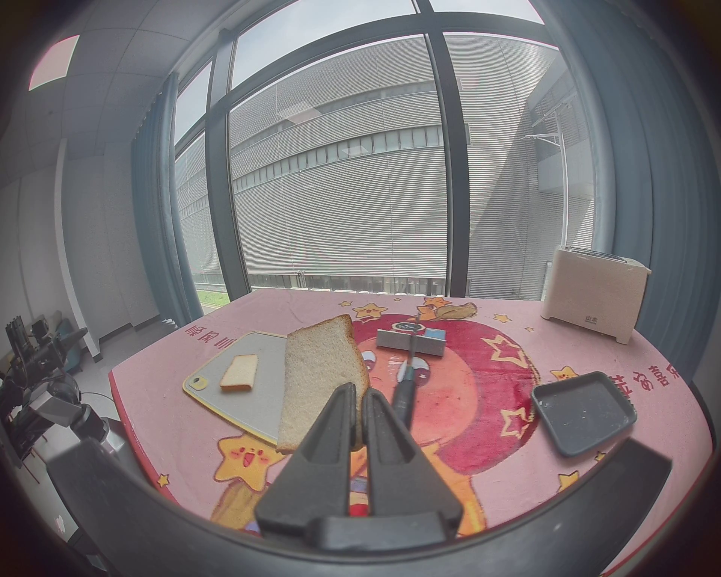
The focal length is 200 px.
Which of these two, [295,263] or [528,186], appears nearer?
[528,186]

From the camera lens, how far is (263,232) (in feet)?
3.90

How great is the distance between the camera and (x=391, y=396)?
0.755 feet

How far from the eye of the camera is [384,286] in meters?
1.03

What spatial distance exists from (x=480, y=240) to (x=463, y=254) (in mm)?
174

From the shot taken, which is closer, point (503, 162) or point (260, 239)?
point (503, 162)

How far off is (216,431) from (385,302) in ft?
1.43

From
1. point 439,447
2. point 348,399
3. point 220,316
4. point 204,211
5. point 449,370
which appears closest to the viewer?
point 348,399

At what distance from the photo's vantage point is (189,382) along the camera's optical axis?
0.796 feet

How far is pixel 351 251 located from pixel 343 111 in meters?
0.74

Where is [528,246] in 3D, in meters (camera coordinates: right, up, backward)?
(0.738, 0.189, -0.684)

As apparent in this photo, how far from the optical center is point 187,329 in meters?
0.43

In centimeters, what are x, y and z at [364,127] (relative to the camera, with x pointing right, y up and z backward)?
(1.9, 76.7, -76.7)

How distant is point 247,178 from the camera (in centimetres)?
108.9

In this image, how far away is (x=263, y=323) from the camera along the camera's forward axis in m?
0.44

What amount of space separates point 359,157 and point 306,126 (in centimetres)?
38.3

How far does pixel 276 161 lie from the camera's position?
976 millimetres

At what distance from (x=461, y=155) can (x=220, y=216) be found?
1441 mm

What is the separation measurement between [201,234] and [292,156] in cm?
117.8

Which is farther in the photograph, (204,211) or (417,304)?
(204,211)

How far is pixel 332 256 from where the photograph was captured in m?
1.07

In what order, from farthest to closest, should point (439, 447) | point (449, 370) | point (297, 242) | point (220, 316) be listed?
point (297, 242) > point (220, 316) > point (449, 370) > point (439, 447)

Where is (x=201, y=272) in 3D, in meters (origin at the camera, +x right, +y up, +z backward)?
(-1.569, 0.164, -1.604)
